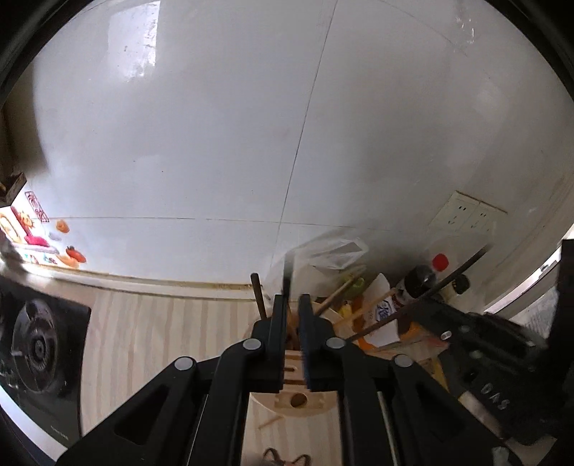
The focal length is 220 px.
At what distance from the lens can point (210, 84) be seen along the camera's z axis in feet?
0.48

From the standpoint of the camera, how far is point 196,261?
35.3cm

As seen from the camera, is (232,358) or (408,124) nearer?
(232,358)

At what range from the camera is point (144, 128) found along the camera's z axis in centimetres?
16.5

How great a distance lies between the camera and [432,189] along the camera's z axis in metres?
0.26

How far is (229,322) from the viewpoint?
41.7 centimetres

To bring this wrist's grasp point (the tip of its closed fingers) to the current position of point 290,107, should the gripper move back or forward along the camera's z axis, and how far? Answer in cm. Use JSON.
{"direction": "forward", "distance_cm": 4.5}

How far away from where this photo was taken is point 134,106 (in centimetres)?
14.3

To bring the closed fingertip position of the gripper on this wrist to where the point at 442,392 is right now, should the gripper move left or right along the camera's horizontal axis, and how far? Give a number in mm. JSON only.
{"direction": "right", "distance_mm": 47}

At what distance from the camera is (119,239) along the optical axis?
0.940ft

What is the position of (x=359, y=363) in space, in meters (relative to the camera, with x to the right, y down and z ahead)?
(0.023, 0.039, 0.060)

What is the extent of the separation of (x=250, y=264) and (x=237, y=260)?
0.02m

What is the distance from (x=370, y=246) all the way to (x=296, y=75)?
0.955ft

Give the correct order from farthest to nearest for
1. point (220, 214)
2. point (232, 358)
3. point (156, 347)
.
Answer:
point (156, 347) → point (220, 214) → point (232, 358)

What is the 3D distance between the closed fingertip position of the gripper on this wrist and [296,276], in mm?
247

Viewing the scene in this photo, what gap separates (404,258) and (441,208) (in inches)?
5.57

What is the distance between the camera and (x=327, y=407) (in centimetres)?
18.7

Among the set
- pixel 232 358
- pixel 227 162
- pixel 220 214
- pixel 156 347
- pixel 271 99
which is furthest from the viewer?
pixel 156 347

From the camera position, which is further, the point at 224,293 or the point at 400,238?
the point at 224,293

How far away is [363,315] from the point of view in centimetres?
35.5

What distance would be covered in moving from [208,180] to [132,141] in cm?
10.4

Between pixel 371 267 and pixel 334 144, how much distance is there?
277mm

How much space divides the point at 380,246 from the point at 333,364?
0.33 meters

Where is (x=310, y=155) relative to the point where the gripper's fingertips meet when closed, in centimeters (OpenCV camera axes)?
(2.4, -12.8, 8.9)

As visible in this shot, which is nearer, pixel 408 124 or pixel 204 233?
pixel 408 124

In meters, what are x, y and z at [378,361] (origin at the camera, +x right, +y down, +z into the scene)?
(0.032, 0.043, 0.066)

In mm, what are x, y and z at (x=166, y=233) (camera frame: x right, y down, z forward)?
(-181, -15, 291)
